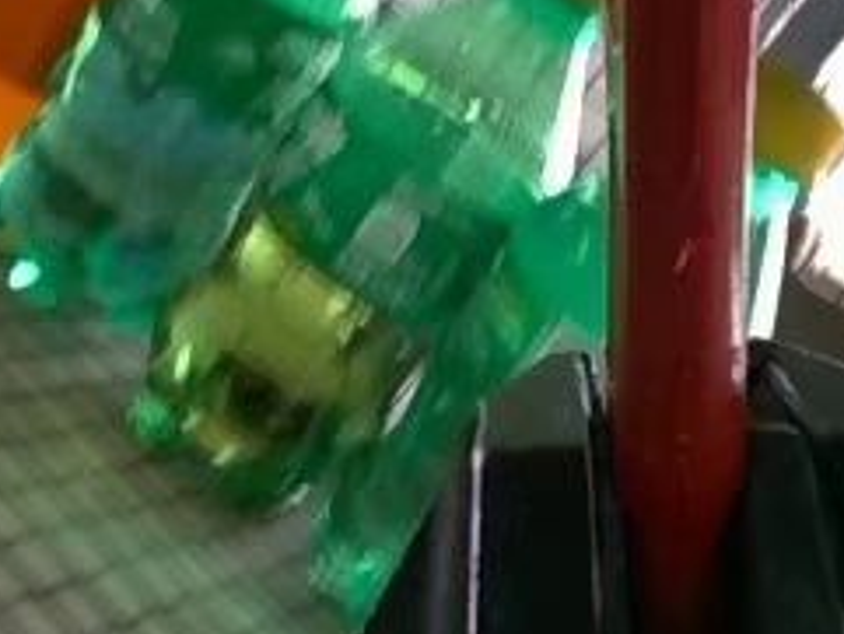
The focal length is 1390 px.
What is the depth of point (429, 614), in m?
0.068
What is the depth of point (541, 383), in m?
0.084
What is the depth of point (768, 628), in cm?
6.8
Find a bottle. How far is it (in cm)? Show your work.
Location: (443, 127)
Edge pixels: (299, 125), (489, 263)
Span in pixels = √((489 - 299)² + (263 - 125)²) = 235 px
Actual span ≈ 5.2 cm
Depth = focal length × actual span / span in pixels = 1390 × 5.2 / 235 = 30.8 cm
